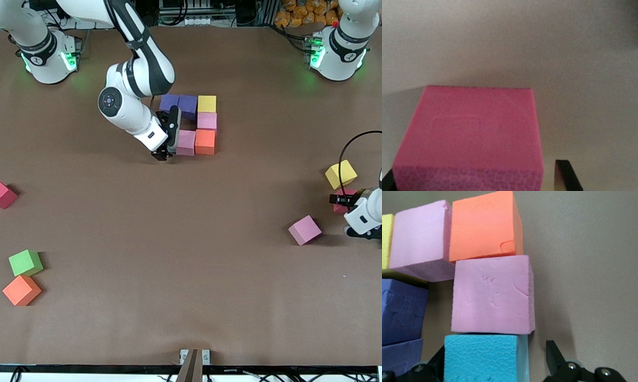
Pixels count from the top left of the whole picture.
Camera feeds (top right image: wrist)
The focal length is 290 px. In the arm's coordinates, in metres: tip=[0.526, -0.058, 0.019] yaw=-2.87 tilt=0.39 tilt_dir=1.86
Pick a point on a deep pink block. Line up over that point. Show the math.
Deep pink block: pixel (467, 158)
Spot straight below the gripper: (484, 178)
Offset right in the picture ≈ -0.004 m
Offset up in the picture ≈ 0.044 m
Picture right, in the arm's axes = (cos(yaw), sin(yaw)) = (cos(-2.87), sin(-2.87)) = (-0.963, -0.268)
Picture up, in the arm's axes = (-sin(yaw), cos(yaw)) = (0.268, -0.963)
Move = offset right × picture right + offset up × picture up = -0.004 × (-0.963, -0.268) + 0.044 × (0.268, -0.963) = (0.016, -0.041) m
New position = tip + move = (0.526, -0.058) + (0.016, -0.041) = (0.542, -0.099) m
Distance to move = √(0.016² + (-0.041)²) = 0.044 m
Lined up before the move (within 0.02 m)? 0.044 ≥ 0.02, so no
